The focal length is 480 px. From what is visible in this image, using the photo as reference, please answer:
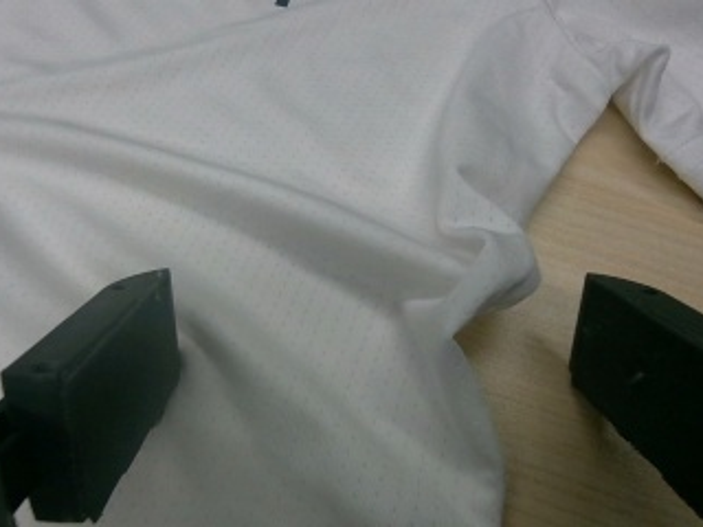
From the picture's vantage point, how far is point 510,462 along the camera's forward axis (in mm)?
97

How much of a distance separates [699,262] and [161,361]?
12.4cm

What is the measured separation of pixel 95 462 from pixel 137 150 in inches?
3.53

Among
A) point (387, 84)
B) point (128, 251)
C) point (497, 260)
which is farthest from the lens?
point (387, 84)

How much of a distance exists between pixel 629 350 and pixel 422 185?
0.07 meters

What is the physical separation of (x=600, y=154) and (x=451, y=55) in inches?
2.10

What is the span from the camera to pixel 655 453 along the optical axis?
7.3 centimetres

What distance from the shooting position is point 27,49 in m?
0.15

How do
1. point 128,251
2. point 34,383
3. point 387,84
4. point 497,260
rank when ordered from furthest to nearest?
point 387,84, point 128,251, point 497,260, point 34,383

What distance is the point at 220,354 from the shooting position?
0.328 ft

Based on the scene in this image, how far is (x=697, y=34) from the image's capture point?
15.2 cm

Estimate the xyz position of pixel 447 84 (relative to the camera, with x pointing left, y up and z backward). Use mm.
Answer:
(-28, 53, -143)

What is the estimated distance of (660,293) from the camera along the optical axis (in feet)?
0.26

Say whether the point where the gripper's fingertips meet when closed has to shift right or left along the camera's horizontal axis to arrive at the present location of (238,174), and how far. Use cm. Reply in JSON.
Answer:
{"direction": "left", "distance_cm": 3.3}

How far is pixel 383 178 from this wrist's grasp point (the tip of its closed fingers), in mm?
33

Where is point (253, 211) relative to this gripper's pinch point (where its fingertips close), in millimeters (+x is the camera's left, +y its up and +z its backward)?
(28, 19, -6)

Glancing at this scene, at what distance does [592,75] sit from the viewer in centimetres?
13.4

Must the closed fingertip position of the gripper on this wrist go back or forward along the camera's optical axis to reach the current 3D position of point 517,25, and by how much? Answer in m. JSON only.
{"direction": "forward", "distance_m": 0.035}

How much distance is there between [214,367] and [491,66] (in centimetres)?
10.4

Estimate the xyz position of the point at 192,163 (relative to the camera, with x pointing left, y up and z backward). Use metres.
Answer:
(0.042, 0.026, -0.123)

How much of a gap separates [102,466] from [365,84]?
121 millimetres

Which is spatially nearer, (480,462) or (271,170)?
(480,462)

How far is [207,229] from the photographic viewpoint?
119 millimetres

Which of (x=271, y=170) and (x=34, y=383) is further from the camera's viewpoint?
(x=271, y=170)

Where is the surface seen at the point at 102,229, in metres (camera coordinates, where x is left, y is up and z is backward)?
(0.064, 0.009, -0.119)

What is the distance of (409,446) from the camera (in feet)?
0.28

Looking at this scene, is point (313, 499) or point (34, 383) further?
point (313, 499)
